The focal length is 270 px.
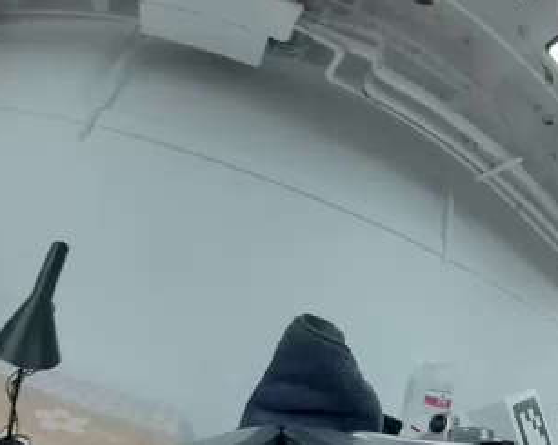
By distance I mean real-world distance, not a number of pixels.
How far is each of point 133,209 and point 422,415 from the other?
2.111 meters

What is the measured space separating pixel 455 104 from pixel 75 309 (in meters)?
2.572

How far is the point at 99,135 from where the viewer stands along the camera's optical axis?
155.4cm

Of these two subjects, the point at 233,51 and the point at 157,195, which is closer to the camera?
the point at 157,195

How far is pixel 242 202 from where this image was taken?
163.9 cm

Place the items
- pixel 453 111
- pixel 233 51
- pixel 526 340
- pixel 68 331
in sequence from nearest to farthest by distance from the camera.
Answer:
pixel 68 331
pixel 453 111
pixel 233 51
pixel 526 340

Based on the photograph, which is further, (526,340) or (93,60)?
(526,340)

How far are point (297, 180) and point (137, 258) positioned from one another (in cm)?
106.8

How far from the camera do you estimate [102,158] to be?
1505mm

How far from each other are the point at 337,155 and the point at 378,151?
0.395 metres

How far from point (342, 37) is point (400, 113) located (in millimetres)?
595

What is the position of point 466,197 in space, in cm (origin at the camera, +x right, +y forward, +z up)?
(170.2, 229.2, 30.1)

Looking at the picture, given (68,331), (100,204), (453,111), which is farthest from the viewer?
(453,111)

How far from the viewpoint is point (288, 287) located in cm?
152.4

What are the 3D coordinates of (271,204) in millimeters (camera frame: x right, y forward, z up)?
(-44, 1688, 112)

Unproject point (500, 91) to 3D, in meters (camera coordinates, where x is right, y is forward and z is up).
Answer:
(1.845, 1.966, 1.213)

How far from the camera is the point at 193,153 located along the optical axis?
1672 mm

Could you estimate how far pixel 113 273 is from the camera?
1292mm

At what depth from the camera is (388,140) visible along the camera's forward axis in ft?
7.231

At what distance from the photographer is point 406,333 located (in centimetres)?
163.4

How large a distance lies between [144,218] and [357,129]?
1.657 metres

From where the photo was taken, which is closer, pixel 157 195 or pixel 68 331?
pixel 68 331

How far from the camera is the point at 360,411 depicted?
0.146 m
